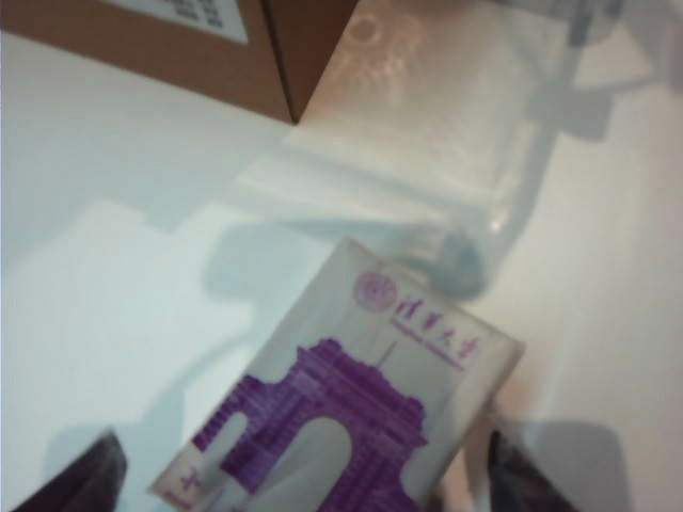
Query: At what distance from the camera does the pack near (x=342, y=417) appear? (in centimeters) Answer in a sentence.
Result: From the viewpoint of this photo, the pack near (x=342, y=417) is 10.2 centimeters away.
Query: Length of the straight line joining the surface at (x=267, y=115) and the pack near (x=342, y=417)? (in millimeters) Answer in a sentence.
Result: The segment joining the surface at (x=267, y=115) and the pack near (x=342, y=417) has a length of 107 millimeters.
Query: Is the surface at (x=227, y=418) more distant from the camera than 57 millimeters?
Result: Yes.
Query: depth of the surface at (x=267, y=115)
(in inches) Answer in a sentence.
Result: The surface at (x=267, y=115) sits 6.5 inches from the camera.
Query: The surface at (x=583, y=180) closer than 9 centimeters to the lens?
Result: No.
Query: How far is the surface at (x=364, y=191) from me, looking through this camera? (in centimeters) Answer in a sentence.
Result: The estimated depth of the surface at (x=364, y=191) from the camera is 15.7 centimeters.
